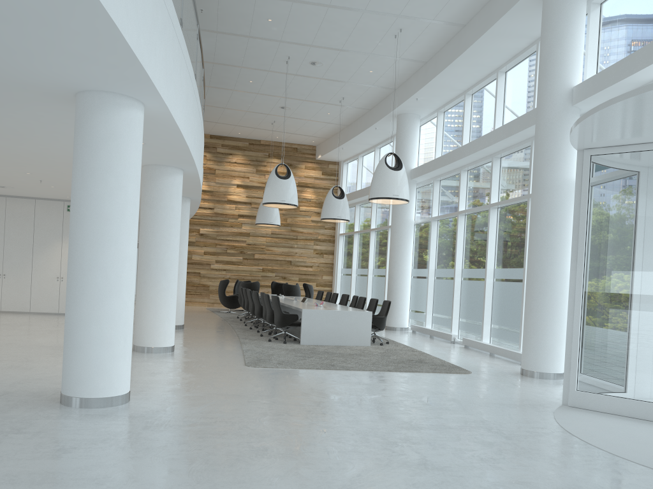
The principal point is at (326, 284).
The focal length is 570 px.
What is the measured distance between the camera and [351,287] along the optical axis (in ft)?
70.4

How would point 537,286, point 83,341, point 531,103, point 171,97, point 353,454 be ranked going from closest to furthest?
point 353,454 < point 83,341 < point 171,97 < point 537,286 < point 531,103

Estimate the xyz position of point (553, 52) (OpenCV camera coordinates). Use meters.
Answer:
(3.56, -3.63, 8.87)

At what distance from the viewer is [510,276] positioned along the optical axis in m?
11.6

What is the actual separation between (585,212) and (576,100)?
2.85 metres

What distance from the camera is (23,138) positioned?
7827mm

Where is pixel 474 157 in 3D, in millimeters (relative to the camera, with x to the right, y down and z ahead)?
(3341, -2844, 12743)

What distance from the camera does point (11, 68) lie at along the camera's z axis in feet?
16.4

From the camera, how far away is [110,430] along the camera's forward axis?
15.8ft

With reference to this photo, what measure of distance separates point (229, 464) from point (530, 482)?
7.21 ft

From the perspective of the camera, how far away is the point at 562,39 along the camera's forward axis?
8.81 metres

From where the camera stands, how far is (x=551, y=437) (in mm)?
5406

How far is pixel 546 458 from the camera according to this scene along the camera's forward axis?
4.72m

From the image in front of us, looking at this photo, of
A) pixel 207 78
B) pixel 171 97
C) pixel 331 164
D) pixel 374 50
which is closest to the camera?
pixel 171 97

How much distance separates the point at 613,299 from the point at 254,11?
8885 millimetres

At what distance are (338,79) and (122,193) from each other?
1079cm

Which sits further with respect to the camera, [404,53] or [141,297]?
[404,53]

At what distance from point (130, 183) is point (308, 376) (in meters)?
3.67

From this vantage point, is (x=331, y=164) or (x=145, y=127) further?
(x=331, y=164)

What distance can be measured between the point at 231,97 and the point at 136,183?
40.5ft

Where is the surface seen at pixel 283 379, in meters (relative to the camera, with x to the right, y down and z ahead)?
(-0.58, 1.29, 7.65)

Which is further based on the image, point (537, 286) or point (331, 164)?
point (331, 164)

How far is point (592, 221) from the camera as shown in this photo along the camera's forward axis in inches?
267
